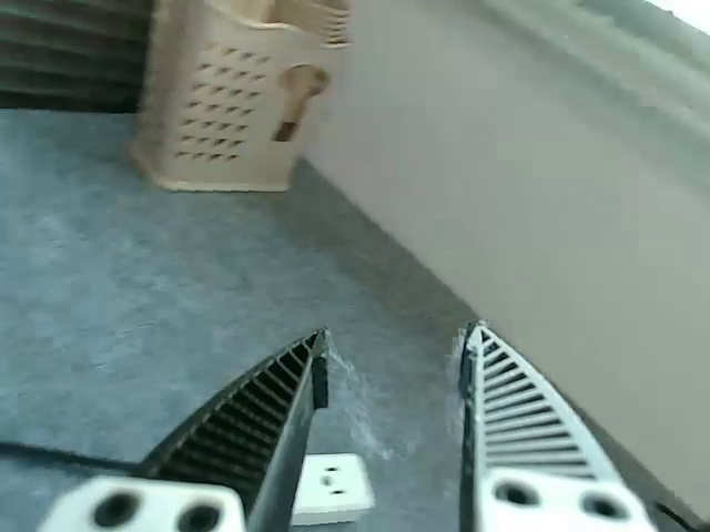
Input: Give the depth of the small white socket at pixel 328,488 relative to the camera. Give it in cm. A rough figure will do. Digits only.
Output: 26
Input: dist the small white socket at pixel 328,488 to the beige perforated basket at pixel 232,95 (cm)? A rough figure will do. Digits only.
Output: 30
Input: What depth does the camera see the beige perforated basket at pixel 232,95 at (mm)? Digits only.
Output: 399
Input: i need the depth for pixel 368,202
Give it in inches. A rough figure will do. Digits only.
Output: 22
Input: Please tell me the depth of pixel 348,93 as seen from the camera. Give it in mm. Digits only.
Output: 534
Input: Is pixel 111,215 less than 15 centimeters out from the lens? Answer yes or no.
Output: no
